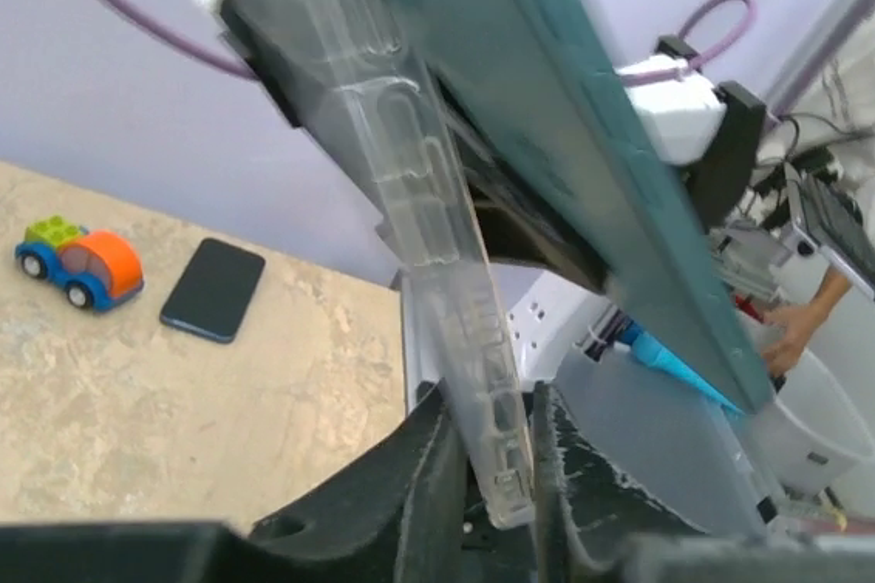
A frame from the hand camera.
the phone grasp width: 0.071 m
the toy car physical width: 0.063 m
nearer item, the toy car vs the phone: The toy car
